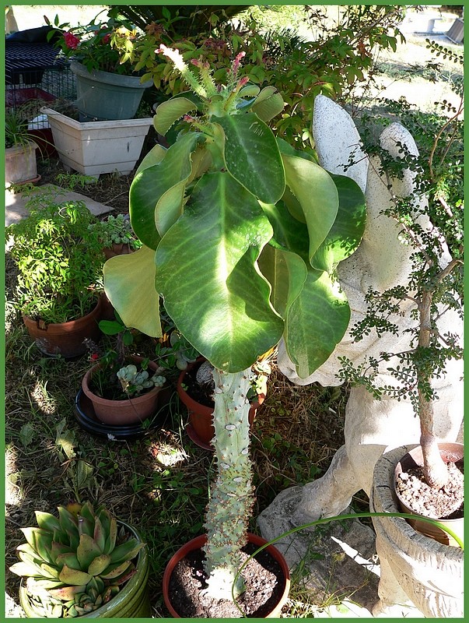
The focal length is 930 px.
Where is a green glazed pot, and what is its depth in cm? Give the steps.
Location: (122, 600)
Opposite edges: (27, 617), (147, 582)
Span in pixels = √((147 − 27)² + (617 − 582)²) = 125 px
Physical span ≈ 20.0 cm
Depth = focal length × physical span ÷ span in pixels = 930 × 20.0 ÷ 125 = 148.8 cm
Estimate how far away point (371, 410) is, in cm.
142.4
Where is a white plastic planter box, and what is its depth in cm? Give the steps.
Location: (98, 143)
Opposite edges: (54, 138), (141, 148)
Span in pixels = √((141 − 54)² + (148 − 138)²) = 88 px
Physical span ≈ 27.3 cm
Depth = focal length × physical span ÷ span in pixels = 930 × 27.3 ÷ 88 = 288.5 cm
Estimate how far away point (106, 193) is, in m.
2.912
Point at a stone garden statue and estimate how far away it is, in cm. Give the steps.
Location: (356, 283)
Opposite edges: (376, 614), (387, 127)
Span in pixels = √((387 − 376)² + (614 − 127)²) = 487 px
Physical span ≈ 71.9 cm
Depth = focal length × physical span ÷ span in pixels = 930 × 71.9 ÷ 487 = 137.3 cm
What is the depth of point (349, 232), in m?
1.173
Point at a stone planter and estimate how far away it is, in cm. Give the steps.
Location: (412, 555)
Opposite edges: (375, 466), (439, 617)
Span in pixels = √((439 − 375)² + (617 − 466)²) = 164 px
Physical span ≈ 22.4 cm
Depth = focal length × physical span ÷ span in pixels = 930 × 22.4 ÷ 164 = 127.0 cm
